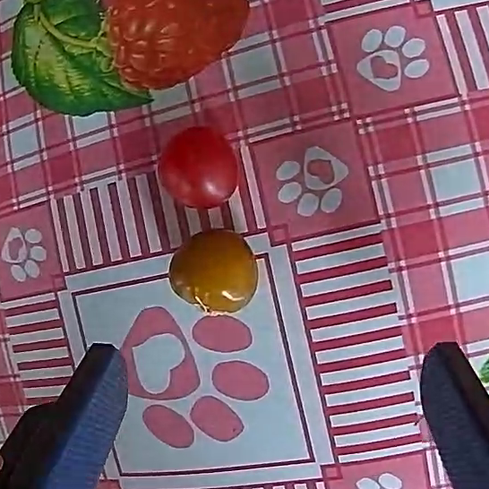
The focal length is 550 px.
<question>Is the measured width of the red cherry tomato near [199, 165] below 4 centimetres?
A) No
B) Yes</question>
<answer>B</answer>
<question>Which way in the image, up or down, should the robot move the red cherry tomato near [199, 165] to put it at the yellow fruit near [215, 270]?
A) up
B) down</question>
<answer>B</answer>
